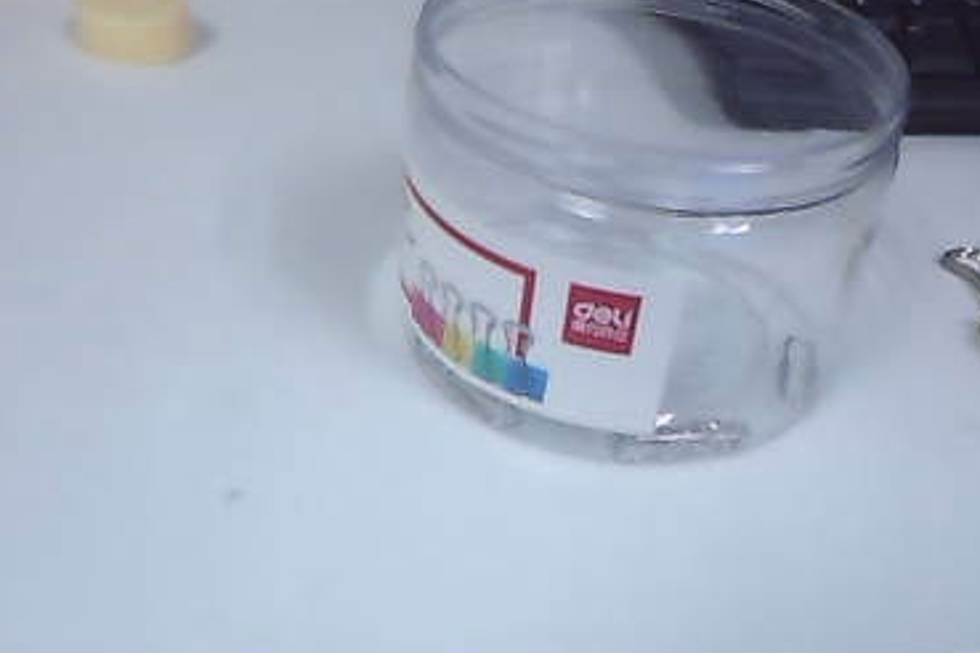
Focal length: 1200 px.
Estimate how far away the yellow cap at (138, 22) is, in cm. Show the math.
True size ≈ 3.4 cm
Edge pixels: (75, 22), (195, 22)
Size in pixels = 195 − 75 = 120 px
Distance from the camera = focal length × true size / size in pixels = 1200 × 3.4 / 120 = 34.0 cm
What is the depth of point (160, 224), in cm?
29.3
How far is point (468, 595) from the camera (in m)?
0.214
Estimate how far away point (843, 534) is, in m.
0.235
